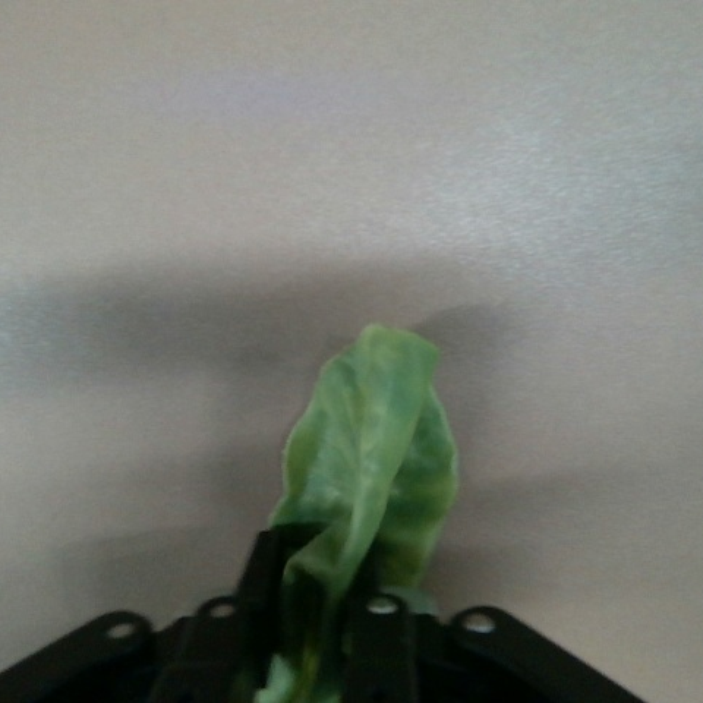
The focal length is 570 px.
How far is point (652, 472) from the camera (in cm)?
14.9
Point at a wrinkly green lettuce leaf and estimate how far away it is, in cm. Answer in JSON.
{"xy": [371, 457], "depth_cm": 12.1}
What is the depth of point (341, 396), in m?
0.13
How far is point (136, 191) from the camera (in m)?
0.14
